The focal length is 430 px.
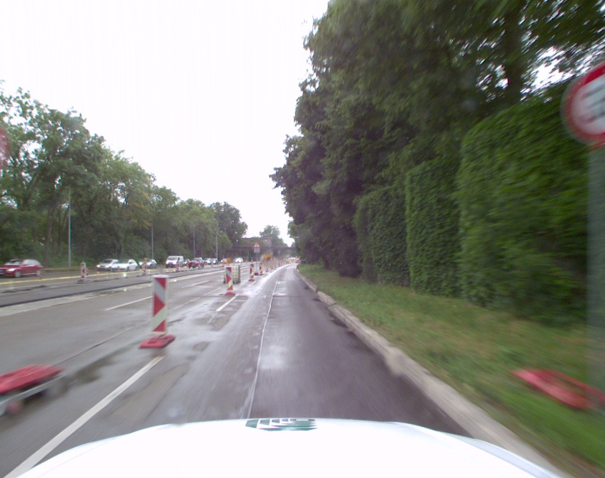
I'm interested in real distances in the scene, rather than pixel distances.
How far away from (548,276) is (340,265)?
20.5 meters

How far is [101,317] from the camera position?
427 inches

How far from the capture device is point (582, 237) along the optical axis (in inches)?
315

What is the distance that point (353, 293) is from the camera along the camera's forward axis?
14117mm

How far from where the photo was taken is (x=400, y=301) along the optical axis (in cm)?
1034

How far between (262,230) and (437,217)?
1180 inches

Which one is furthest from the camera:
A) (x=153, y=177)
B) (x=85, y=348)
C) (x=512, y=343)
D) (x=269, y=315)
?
(x=153, y=177)

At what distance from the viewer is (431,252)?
14.0 metres

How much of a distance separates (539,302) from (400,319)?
2420 millimetres

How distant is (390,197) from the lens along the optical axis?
61.1 ft

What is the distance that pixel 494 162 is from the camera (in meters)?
9.81

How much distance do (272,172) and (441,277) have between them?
58.4ft

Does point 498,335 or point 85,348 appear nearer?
point 498,335

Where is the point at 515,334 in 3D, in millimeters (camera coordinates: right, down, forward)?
(3161, 1433, 6566)

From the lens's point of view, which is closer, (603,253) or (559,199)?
(603,253)

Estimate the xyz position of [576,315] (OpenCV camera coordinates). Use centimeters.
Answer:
(455, 128, 742)

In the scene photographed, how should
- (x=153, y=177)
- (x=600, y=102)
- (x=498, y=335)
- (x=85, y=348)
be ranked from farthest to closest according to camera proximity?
(x=153, y=177), (x=85, y=348), (x=498, y=335), (x=600, y=102)

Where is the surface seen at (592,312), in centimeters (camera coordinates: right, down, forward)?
(476, 121, 733)

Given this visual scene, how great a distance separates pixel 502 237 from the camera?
8.45m

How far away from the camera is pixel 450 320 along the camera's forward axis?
8287mm

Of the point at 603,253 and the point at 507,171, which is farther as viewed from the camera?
the point at 507,171

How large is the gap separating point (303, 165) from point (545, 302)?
738 inches

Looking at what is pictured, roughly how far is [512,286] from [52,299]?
50.5ft
